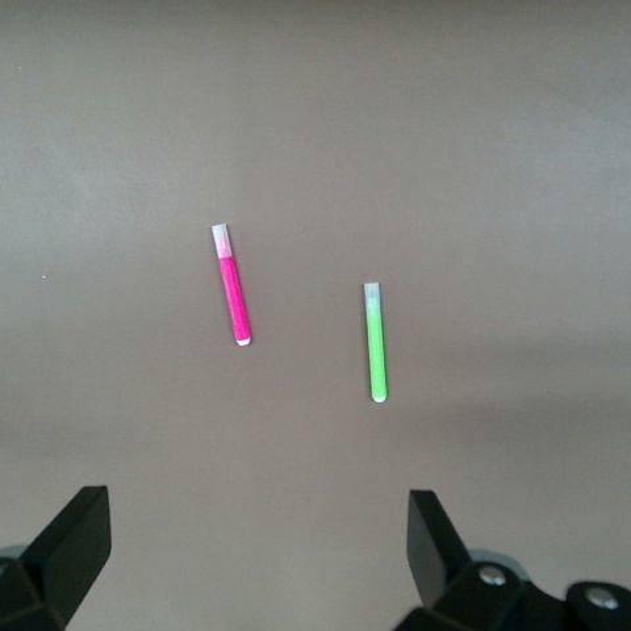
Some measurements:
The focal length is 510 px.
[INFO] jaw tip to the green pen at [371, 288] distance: 0.41 m
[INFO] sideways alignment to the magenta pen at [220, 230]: 0.07 m to the left
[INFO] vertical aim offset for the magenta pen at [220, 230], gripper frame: 0.11 m up
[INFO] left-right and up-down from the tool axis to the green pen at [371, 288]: 0.09 m to the right and 0.05 m up
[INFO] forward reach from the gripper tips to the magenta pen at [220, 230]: 0.40 m
